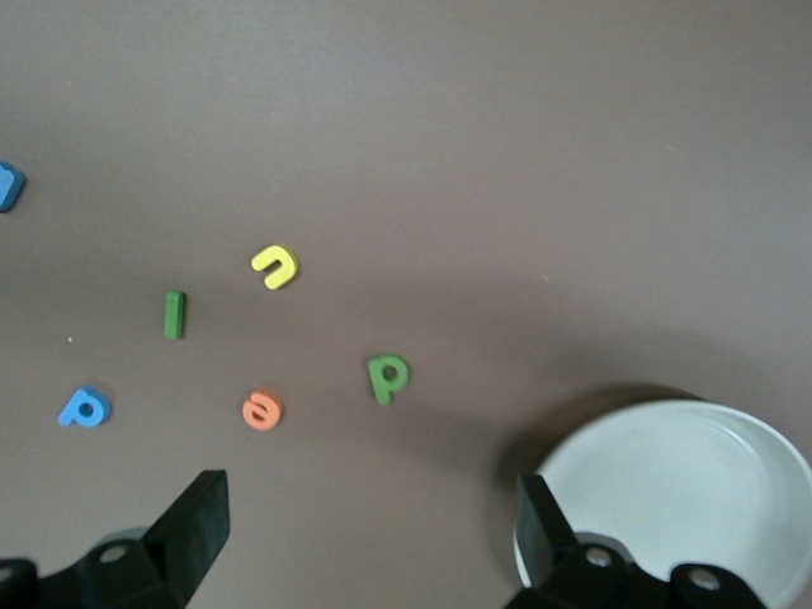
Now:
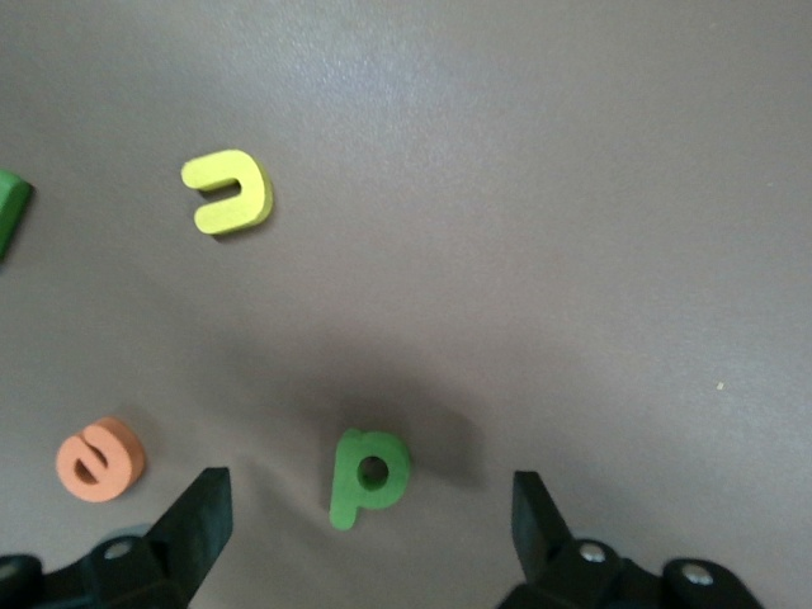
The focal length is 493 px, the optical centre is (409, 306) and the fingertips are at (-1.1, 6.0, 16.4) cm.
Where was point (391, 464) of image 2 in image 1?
[397, 367]
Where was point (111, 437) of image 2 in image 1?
[263, 396]
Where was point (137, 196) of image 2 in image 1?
[233, 281]
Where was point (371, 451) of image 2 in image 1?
[386, 363]
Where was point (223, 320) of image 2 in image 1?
[294, 325]
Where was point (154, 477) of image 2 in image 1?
[289, 409]
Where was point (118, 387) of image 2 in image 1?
[257, 373]
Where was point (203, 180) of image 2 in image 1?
[263, 265]
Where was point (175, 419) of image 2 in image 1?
[289, 379]
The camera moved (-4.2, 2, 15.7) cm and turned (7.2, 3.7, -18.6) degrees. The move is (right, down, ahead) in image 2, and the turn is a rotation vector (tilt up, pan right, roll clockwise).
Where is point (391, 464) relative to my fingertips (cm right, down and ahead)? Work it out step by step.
In image 1: (397, 367)
Lens distortion: small
With the camera's turn undone = (397, 367) rotated by (-7.2, -3.7, 18.6) degrees = (335, 418)
Disparity in x = 335 − 391 = -56 px
Pixels from centre = 335 − 409 = -74 px
Depth = (focal length × move right − pixels from centre × move ahead) / disparity = (493 × (-4.2) − (-74) × 15.7) / (-56) = (-2070.6 − (-1161.8)) / (-56) = -908.8 / (-56) = 16.2 cm
Right of the camera = (x − centre x) × depth / focal length = (391 − 409) × 16.2 / 493 = -0.6 cm
Down from the camera = (y − centre y) × depth / focal length = (464 − 306) × 16.2 / 493 = 5.2 cm
From the fingertips = (right, down, depth) − fingertips = (-0.6, 5.2, 16.2) − (-1.1, 6.0, 16.4) = (0.5, -0.8, -0.2) cm
Between the fingers? yes
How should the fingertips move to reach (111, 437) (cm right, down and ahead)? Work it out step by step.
In image 1: (263, 396)
Lens distortion: small
With the camera's turn undone = (263, 396) rotated by (-7.2, -3.7, 18.6) degrees = (191, 404)
Disparity in x = 191 − 111 = 80 px
Pixels from centre = 191 − 409 = -218 px
Depth = (focal length × move right − pixels from centre × move ahead) / disparity = (493 × (-4.2) − (-218) × 15.7) / 80 = (-2070.6 − (-3422.6)) / 80 = 1352 / 80 = 16.9 cm
Right of the camera ≈ -10.4 cm
Down from the camera ≈ 4.5 cm
From the fingertips = (right, down, depth) − fingertips = (-10.4, 4.5, 16.9) − (-1.1, 6.0, 16.4) = (-9.3, -1.5, 0.5) cm
Between the fingers? no
